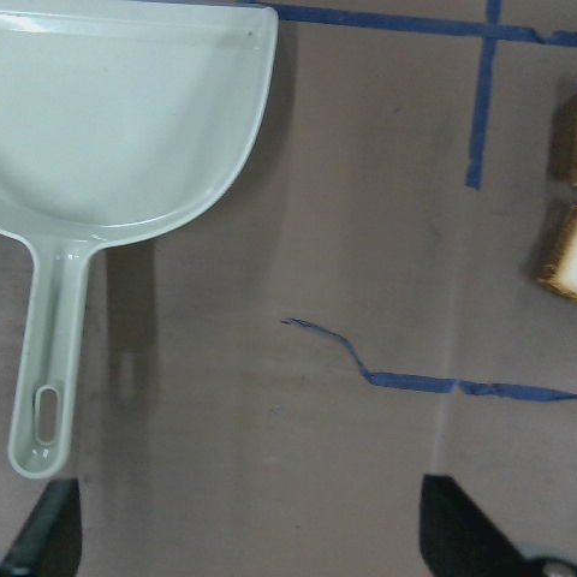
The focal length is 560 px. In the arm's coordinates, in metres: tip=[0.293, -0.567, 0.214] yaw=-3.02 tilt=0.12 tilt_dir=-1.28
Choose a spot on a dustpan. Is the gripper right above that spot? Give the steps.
Dustpan: pixel (79, 126)
Going straight down, the gripper lands at: (232, 373)
Gap right in the image ~ -0.099 m
Gap up in the image ~ 0.171 m
Image right, in the arm's axes = (cos(yaw), sin(yaw)) = (cos(-3.02), sin(-3.02)) = (-0.993, -0.121)
Image up, in the arm's axes = (-sin(yaw), cos(yaw)) = (0.121, -0.993)
Move = gap right * image right + gap up * image up = -0.099 * (-0.993, -0.121) + 0.171 * (0.121, -0.993) = (0.119, -0.158) m
Target = tip + move = (0.293, -0.567) + (0.119, -0.158) = (0.412, -0.725) m
Distance to move = sqrt(0.119**2 + (-0.158)**2) = 0.198 m
Lined up (within 0.02 m)? 0.198 >= 0.02, so no
